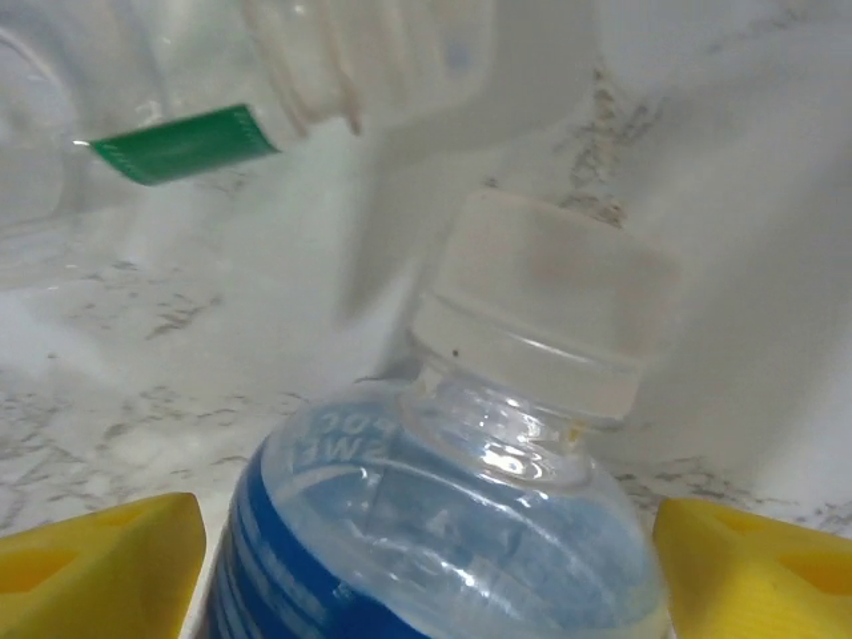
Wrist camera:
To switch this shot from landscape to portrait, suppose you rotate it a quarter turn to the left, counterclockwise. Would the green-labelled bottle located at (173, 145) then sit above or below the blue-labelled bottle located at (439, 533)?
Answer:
Below
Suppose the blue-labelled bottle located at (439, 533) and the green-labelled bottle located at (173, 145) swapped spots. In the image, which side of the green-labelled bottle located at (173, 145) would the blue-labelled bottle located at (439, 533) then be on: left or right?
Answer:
Left
